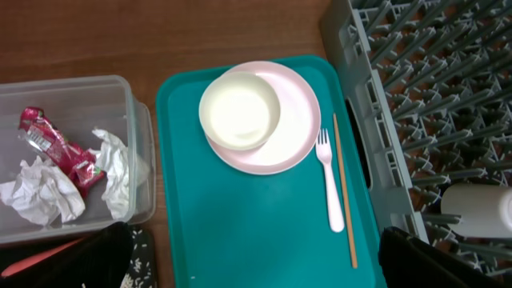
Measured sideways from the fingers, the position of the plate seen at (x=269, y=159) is 1.9 cm right.
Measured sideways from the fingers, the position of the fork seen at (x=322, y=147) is 10.5 cm right.
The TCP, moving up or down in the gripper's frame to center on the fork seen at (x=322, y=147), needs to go 11.5 cm down.
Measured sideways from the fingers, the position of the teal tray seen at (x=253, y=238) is 0.5 cm left.
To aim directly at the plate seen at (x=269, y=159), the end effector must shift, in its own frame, down.
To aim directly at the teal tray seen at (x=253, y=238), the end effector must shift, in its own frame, down.
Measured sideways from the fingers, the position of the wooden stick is 13.2 cm right.
